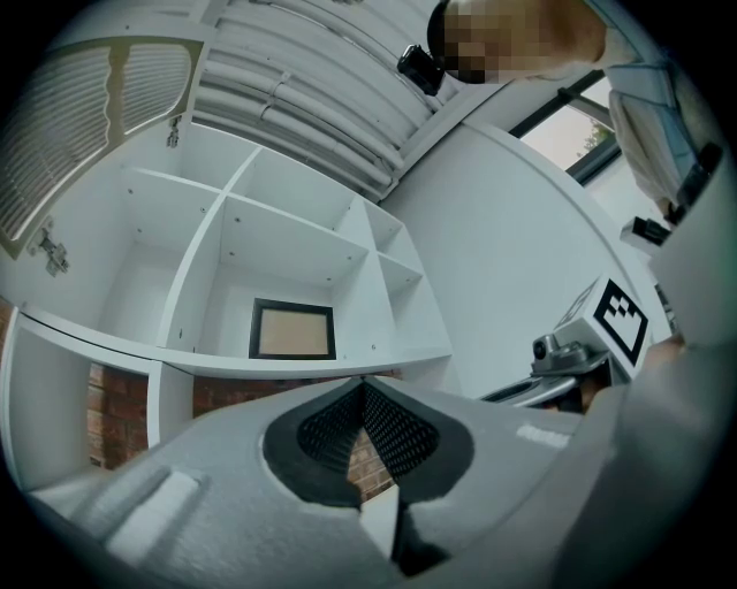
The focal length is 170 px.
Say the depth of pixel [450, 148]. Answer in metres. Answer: 1.054 meters
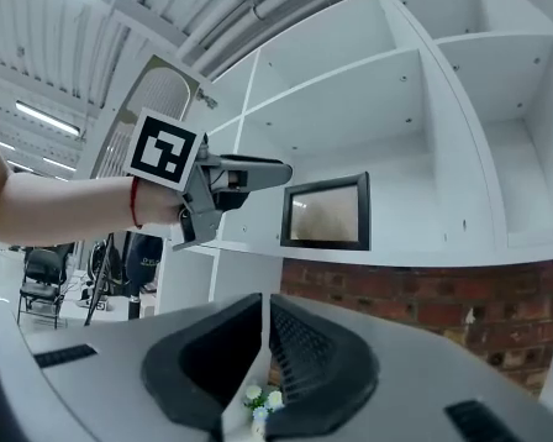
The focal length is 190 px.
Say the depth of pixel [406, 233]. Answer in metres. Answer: 0.371 meters
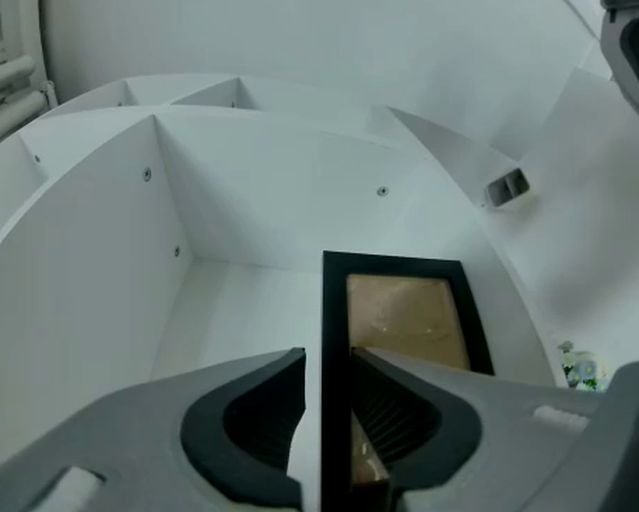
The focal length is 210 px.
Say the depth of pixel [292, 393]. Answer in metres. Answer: 0.097 meters
